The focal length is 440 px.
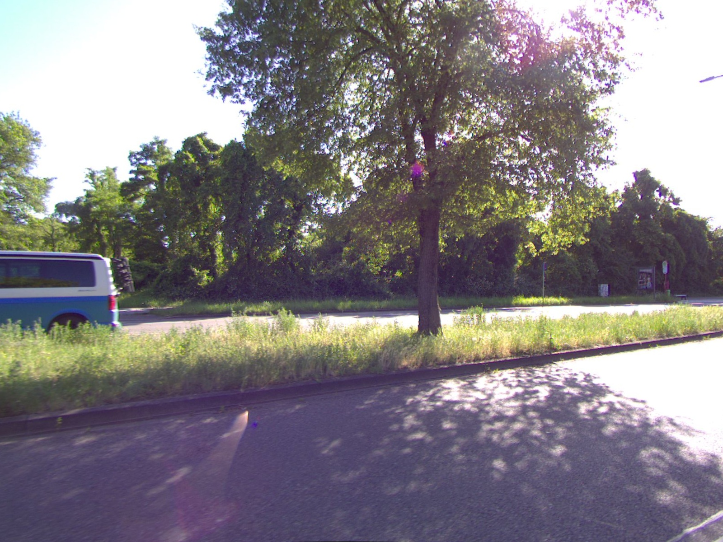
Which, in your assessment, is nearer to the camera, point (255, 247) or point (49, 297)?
point (49, 297)

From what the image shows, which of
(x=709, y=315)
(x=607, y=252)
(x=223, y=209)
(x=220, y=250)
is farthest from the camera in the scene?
(x=607, y=252)

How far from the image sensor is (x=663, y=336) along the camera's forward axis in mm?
10859

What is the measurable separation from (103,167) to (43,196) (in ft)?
56.1

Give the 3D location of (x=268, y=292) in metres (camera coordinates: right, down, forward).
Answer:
(-6.02, 1.36, 28.46)

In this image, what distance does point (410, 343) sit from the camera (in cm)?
697

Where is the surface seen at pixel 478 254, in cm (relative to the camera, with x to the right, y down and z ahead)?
(1042, -136, 4011)

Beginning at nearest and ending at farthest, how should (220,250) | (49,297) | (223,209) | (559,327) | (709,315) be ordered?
1. (49,297)
2. (559,327)
3. (709,315)
4. (223,209)
5. (220,250)

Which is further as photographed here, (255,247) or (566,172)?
(255,247)

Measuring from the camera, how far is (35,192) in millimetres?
37276

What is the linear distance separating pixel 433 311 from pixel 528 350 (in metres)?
1.81

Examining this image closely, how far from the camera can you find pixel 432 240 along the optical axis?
8543 mm

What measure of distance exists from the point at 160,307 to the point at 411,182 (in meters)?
6.26

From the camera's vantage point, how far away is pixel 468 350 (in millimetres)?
7474

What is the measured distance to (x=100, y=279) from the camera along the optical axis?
30.9 feet

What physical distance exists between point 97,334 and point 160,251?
32222 millimetres

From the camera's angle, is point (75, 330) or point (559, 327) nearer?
point (75, 330)

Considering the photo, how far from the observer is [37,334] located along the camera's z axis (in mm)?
7512

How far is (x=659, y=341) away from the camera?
1061 centimetres

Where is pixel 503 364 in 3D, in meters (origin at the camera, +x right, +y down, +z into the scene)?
(2.35, 1.49, 7.42)

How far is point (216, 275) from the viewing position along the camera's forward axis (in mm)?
28675

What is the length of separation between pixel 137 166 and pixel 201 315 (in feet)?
60.9

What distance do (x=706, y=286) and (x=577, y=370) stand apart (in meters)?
63.2
